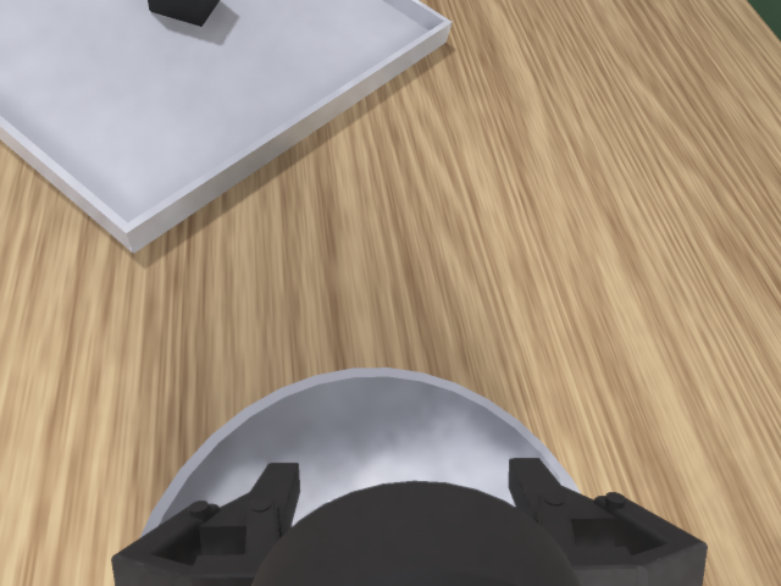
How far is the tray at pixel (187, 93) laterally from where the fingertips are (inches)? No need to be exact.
Left: 4 inches.
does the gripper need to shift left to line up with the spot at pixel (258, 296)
Yep.
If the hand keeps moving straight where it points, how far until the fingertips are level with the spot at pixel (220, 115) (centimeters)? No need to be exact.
14 centimeters.
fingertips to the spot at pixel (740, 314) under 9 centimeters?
Nope.
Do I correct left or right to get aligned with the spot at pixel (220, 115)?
Left.
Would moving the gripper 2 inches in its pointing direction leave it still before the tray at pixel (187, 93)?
Yep.
